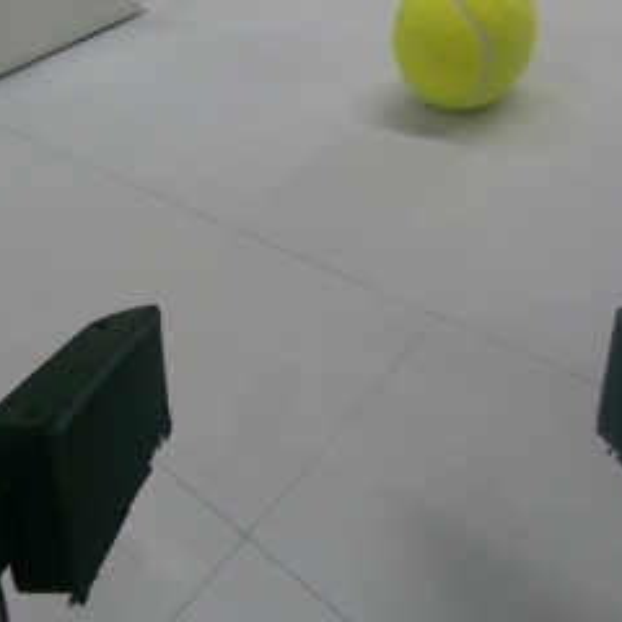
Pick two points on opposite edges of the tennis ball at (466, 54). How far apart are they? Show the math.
Actual size ≈ 6.1 cm
Opposite edges: (395, 54), (529, 54)
Size in pixels = 529 − 395 = 134 px
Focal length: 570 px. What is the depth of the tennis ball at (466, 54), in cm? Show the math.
Distance = focal length × actual size / size in pixels = 570 × 6.1 / 134 = 25.9 cm
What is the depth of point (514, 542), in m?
0.14
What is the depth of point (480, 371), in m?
0.17
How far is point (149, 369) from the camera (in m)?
0.09
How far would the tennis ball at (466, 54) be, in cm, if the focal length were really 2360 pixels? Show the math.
Distance = focal length × actual size / size in pixels = 2360 × 6.1 / 134 = 107.4 cm
